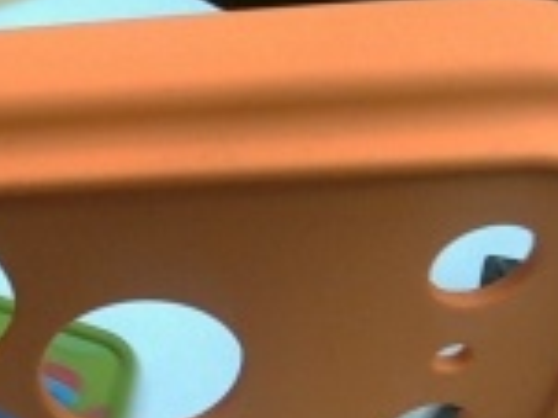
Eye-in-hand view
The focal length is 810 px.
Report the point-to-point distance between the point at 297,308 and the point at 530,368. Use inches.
0.9

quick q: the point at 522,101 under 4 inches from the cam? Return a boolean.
true

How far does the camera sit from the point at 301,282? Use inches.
2.5

